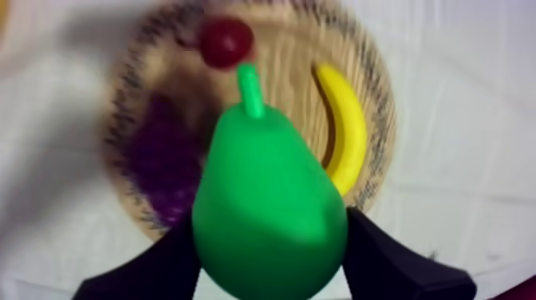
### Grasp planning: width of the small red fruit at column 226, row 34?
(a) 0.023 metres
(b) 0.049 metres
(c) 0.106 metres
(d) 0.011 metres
b

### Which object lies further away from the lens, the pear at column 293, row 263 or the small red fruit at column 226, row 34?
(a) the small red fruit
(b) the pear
a

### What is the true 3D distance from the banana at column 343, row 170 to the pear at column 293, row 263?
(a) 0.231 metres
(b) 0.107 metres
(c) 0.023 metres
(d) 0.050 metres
a

